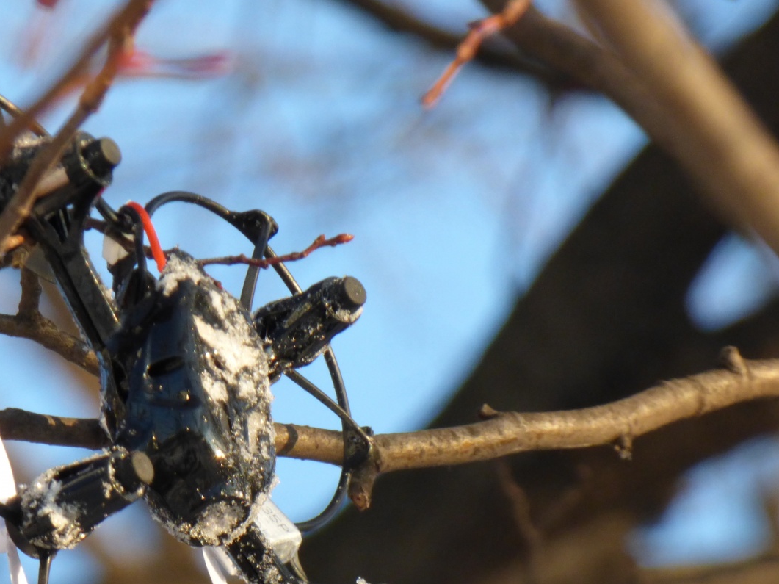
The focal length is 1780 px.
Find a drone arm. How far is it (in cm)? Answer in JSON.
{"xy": [75, 500], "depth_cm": 25.6}
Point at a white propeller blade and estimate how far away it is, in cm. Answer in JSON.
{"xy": [0, 539], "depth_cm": 26.7}
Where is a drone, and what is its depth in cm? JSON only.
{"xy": [158, 440], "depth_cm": 26.5}
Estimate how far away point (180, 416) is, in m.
0.265
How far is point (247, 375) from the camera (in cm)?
27.5
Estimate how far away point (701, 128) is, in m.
0.239
